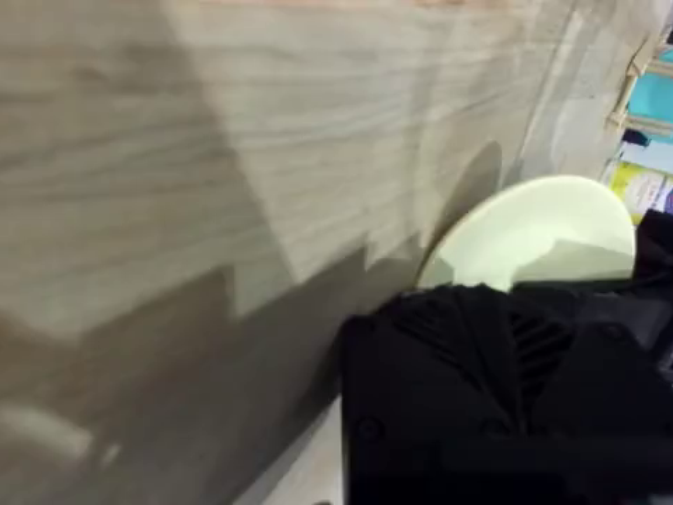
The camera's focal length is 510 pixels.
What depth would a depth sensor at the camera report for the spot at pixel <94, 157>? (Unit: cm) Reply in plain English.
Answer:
Maybe 6.3 cm.
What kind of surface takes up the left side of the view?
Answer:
It's a light wood-grain surface with shadows across it.
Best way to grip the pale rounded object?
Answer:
Gently, by its rim
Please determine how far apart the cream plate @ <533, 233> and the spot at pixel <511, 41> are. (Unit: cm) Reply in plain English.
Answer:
7.4 cm or so.
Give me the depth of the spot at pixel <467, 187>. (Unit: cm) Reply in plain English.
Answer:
The spot at pixel <467, 187> sits about 18.8 cm away.
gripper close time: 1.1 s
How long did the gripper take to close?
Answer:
The gripper took 1.1 s to close.
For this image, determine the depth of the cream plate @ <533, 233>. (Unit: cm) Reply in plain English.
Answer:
Estimated at 20.9 cm.
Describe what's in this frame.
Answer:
A black gripper is up against a pale, rounded dish-like object beside a wood-grain surface, with some colorful items at the right edge.
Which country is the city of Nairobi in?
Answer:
Nairobi is in Kenya.
